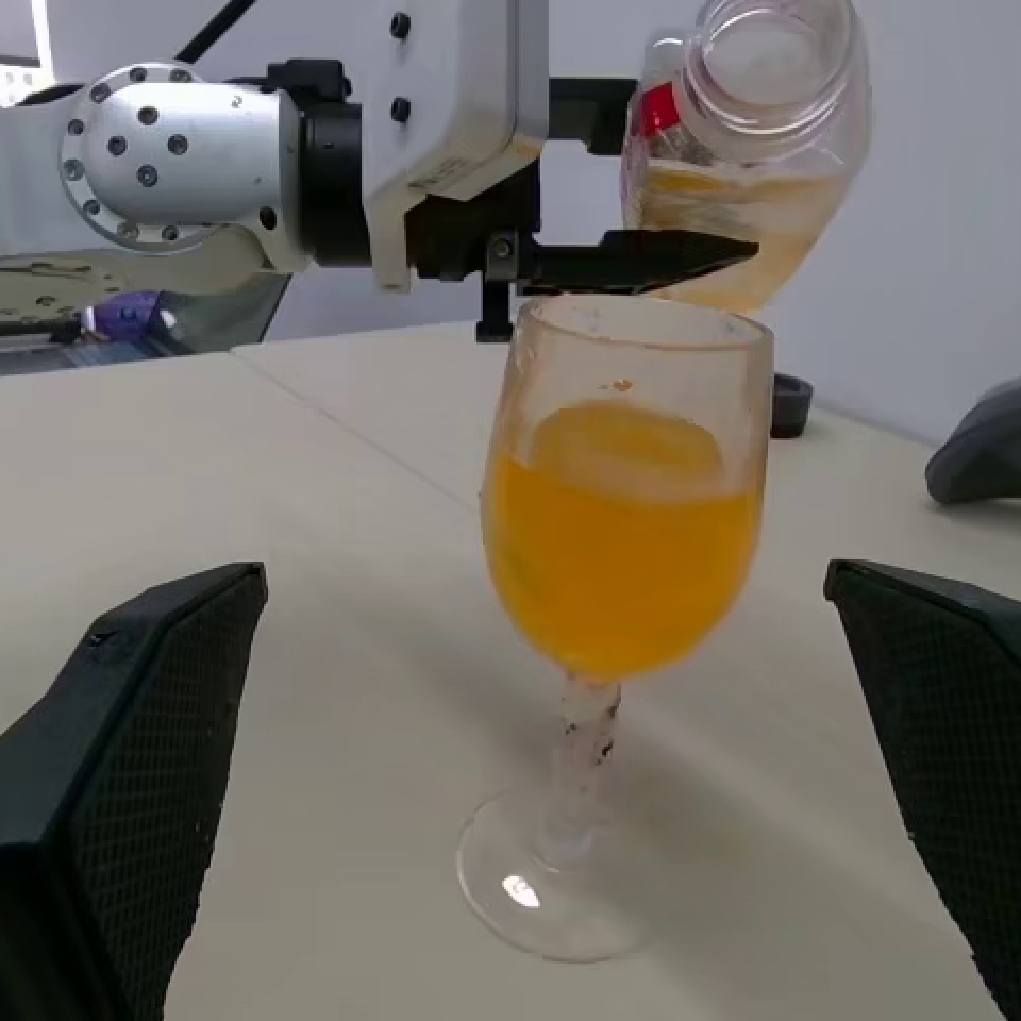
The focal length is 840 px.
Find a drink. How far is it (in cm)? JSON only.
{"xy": [624, 530], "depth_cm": 18.0}
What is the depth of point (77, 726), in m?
0.06
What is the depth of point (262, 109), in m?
0.23
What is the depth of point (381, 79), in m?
0.20
